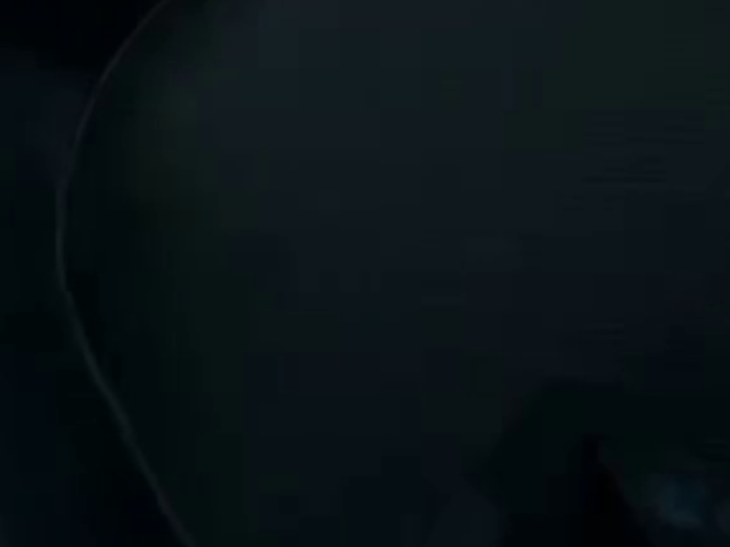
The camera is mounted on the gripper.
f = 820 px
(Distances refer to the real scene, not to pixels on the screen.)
how far apart the spot at (24, 49) and the spot at (460, 333)

8.7 cm

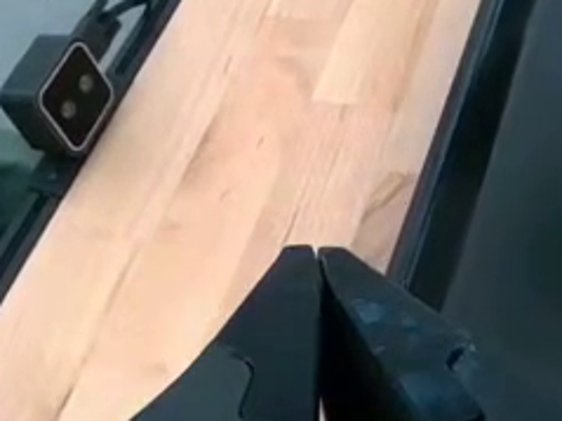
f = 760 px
how far apart the spot at (365, 88) and the spot at (139, 250)

13.8 cm

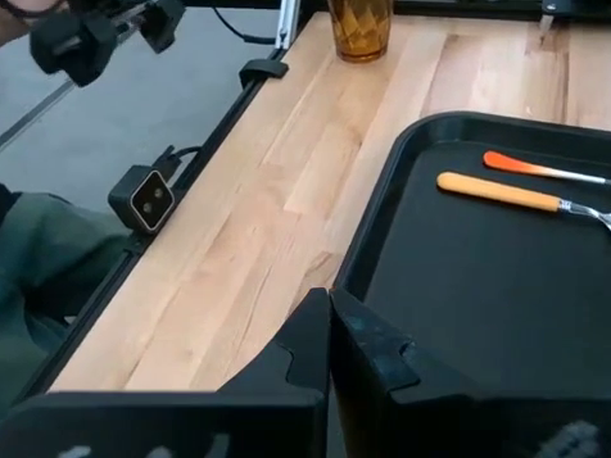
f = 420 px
how far apart the spot at (40, 90) and the spot at (351, 131)

235.3 cm

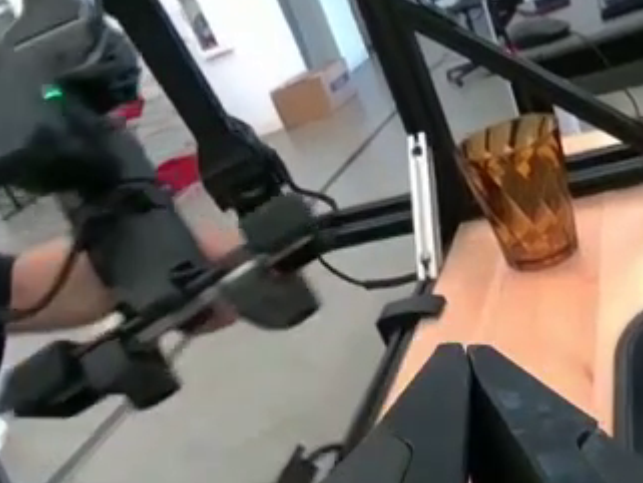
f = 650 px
how far apart the spot at (323, 359) and the spot at (303, 47)

422.5 cm

